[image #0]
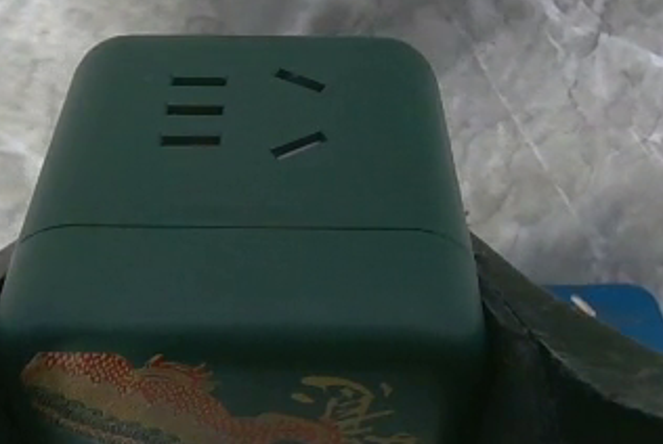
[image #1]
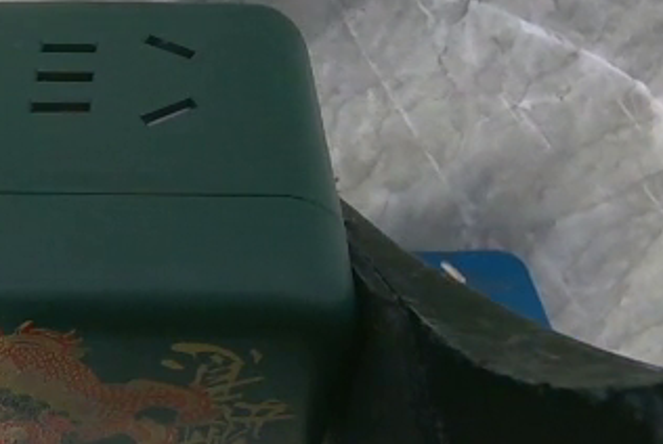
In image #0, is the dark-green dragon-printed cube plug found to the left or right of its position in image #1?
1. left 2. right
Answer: 2
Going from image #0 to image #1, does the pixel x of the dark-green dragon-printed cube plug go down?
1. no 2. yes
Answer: 2
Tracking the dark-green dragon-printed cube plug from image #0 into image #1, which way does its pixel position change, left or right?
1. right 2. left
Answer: 2
